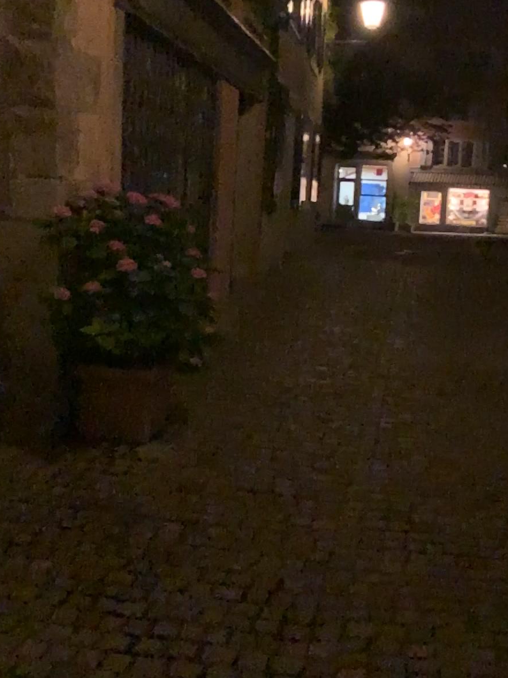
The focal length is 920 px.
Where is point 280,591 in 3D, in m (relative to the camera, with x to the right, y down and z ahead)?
(0.09, 0.90, 3.32)

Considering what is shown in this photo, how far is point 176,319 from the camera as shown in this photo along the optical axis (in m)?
4.70

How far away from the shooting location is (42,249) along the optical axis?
458 cm

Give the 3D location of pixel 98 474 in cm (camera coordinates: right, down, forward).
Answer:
(-72, 63, 433)

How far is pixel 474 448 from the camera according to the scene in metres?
4.81

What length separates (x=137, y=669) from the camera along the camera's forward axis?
9.19 ft

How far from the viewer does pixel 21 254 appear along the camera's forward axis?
454 cm

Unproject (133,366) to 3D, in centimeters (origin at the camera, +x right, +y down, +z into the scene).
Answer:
(-63, 14, 480)

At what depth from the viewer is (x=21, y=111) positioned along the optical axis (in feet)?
14.6

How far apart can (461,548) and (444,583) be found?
318 millimetres

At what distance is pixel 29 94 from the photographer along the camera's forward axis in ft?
14.6

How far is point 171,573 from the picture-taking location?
340 centimetres

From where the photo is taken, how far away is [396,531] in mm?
3843
